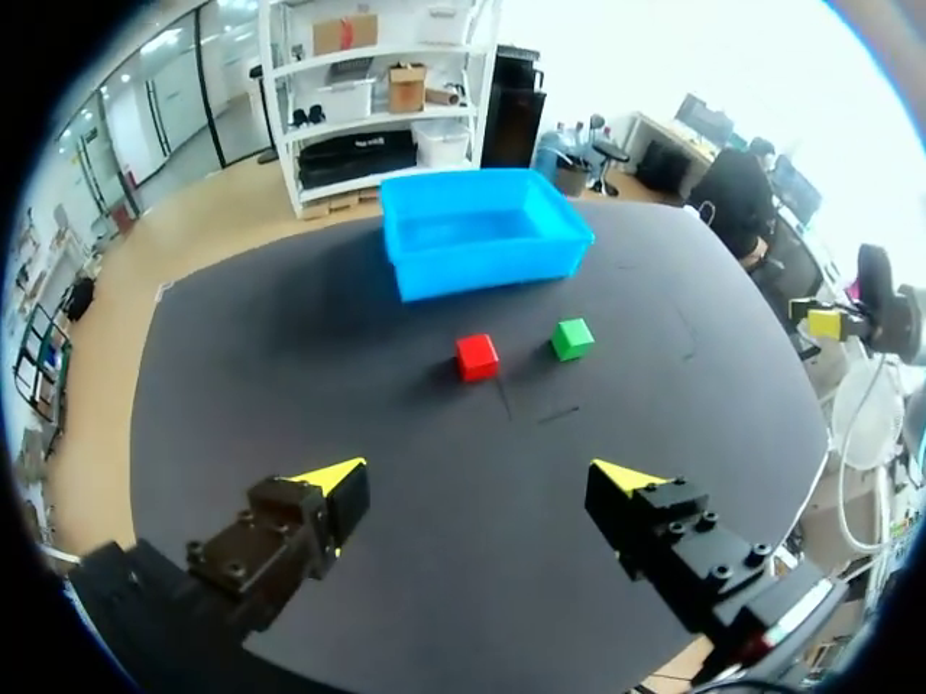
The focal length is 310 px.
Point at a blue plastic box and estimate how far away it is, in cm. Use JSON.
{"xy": [485, 266], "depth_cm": 31.2}
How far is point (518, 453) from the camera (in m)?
0.254
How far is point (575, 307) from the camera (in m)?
0.348
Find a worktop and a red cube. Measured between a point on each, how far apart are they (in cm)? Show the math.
Worktop: pixel (288, 378), depth ≈ 26.6 cm
Red cube: pixel (476, 356), depth ≈ 26.9 cm
Difference across the image ≈ 19.1 cm
Depth difference = 26.9 - 26.6 = 0.3 cm
Straight-line distance = sqrt(difference across the image^2 + depth difference^2) = sqrt(19.1^2 + 0.3^2) = 19.1 cm
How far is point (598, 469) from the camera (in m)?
0.087
